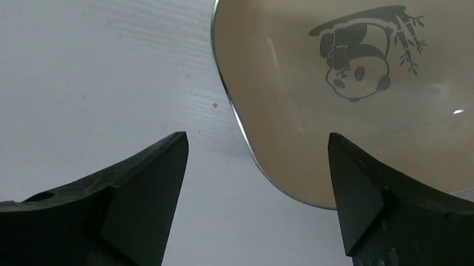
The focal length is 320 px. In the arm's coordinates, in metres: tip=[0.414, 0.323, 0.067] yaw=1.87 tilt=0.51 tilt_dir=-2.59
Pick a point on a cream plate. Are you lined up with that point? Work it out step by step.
Cream plate: at (368, 68)
Where the gripper would land: (270, 102)
Offset right in the picture ≈ 0.054 m
Offset up in the picture ≈ 0.023 m
Picture right, in the arm's axes = (cos(yaw), sin(yaw)) = (cos(1.87), sin(1.87)) = (-0.295, 0.956)
Picture up, in the arm's axes = (-sin(yaw), cos(yaw)) = (-0.956, -0.295)
Move = offset right × picture right + offset up × picture up = 0.054 × (-0.295, 0.956) + 0.023 × (-0.956, -0.295) = (-0.038, 0.045) m
Goal = tip + move = (0.414, 0.323) + (-0.038, 0.045) = (0.376, 0.368) m
Length of the move = √((-0.038)² + 0.045²) = 0.059 m
Lined up (within 0.02 m)? 0.059 ≥ 0.02, so no
